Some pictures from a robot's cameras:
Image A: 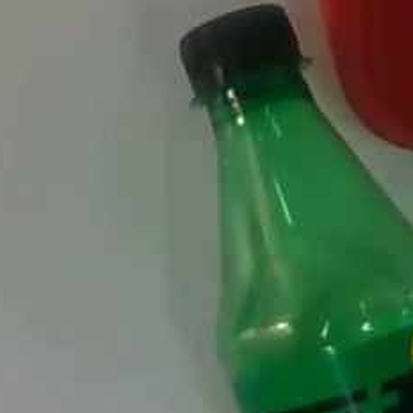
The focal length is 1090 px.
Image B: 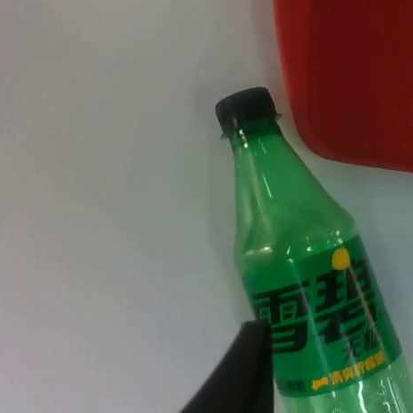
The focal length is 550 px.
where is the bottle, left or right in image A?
right

